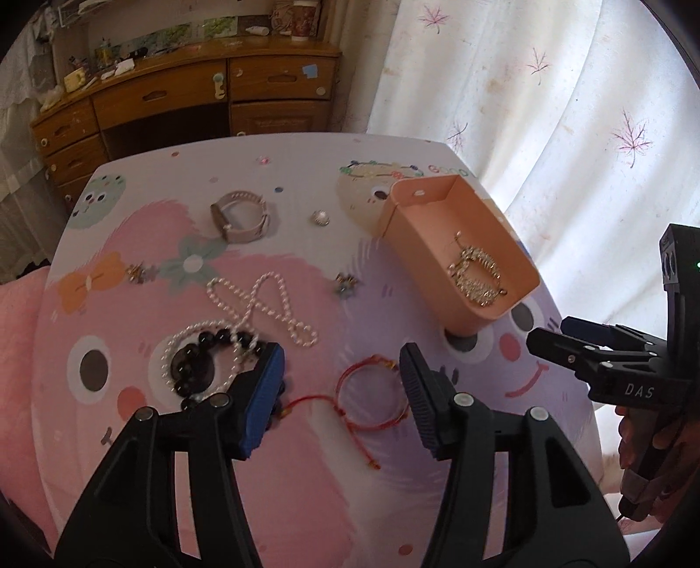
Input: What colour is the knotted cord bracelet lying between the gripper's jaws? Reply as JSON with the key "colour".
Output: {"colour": "red"}
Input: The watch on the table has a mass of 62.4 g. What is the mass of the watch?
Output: The watch has a mass of 62.4 g.
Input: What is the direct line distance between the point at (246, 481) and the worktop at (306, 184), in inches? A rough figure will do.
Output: 13
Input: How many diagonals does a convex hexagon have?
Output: Nine diagonals
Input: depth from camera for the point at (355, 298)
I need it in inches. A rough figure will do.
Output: 10
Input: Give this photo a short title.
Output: Jewellery on a cartoon-print table
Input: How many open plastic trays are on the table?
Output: There is one open plastic tray on the table.
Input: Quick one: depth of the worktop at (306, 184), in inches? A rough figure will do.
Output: 13
